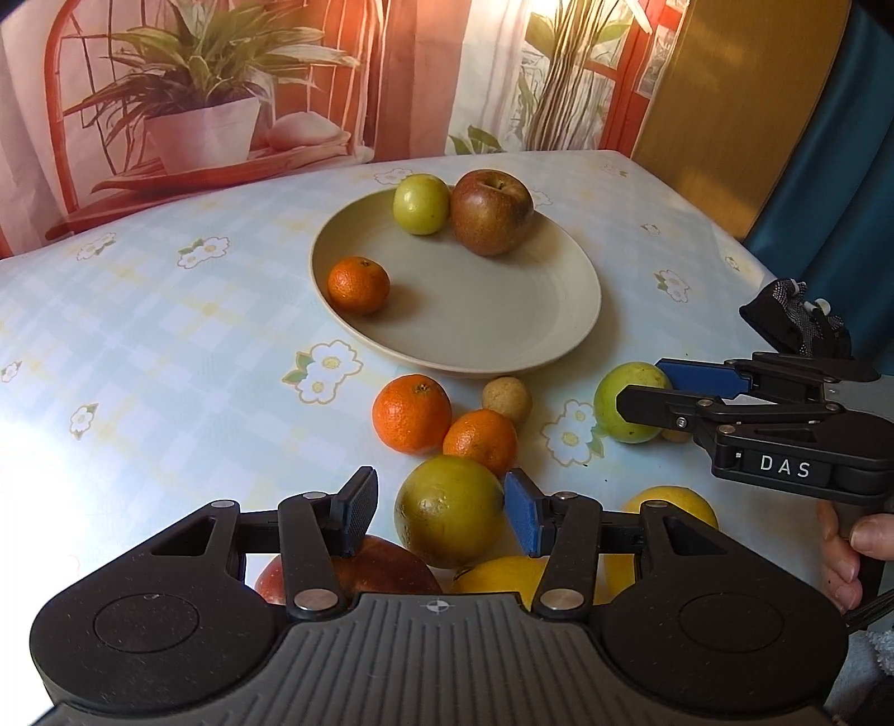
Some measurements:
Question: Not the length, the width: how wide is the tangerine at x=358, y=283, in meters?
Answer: That'd be about 0.039 m.

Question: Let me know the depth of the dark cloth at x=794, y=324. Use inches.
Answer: It's 11.9 in away.

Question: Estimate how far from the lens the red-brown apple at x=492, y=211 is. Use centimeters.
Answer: It's roughly 26.7 cm from the lens.

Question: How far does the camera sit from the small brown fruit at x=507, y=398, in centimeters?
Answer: The camera is 20.9 cm from the small brown fruit at x=507, y=398.

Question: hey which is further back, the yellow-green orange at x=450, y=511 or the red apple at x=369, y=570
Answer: Probably the yellow-green orange.

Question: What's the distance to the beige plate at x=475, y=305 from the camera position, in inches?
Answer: 10.8 in from the camera.

